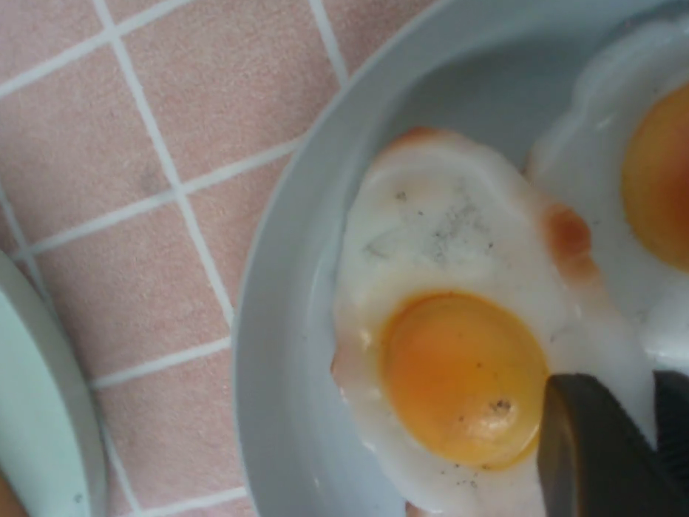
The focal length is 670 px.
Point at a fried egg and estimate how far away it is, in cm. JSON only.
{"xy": [473, 308], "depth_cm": 12.8}
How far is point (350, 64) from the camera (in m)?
0.15
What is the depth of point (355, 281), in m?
0.14
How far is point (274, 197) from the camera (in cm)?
14.1
